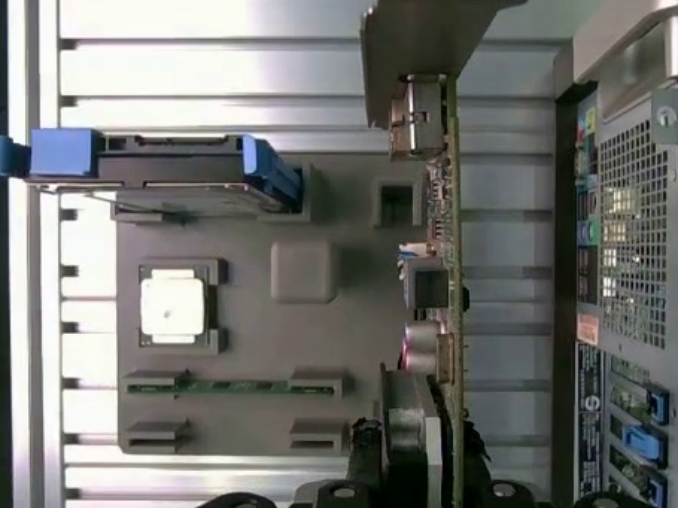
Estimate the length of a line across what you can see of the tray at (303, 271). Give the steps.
Actual span ~ 20.2 cm
Edges: (115, 304), (405, 310)
Span in pixels = sqrt((405 - 115)**2 + (310 - 304)**2) = 290 px
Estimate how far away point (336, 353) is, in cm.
40.8
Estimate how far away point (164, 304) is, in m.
0.390
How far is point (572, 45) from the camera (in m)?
0.356
